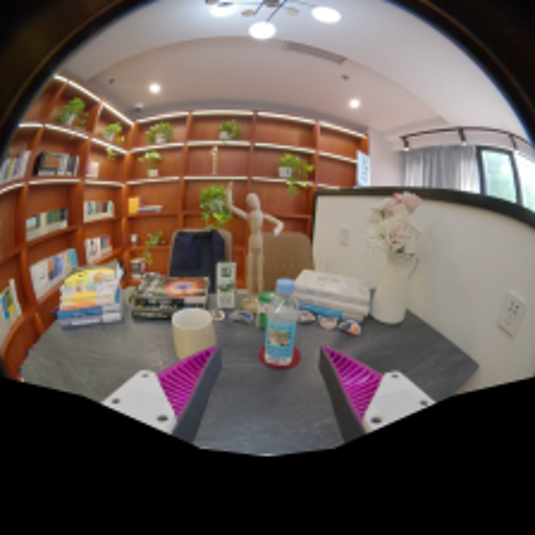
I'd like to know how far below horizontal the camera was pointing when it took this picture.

17°

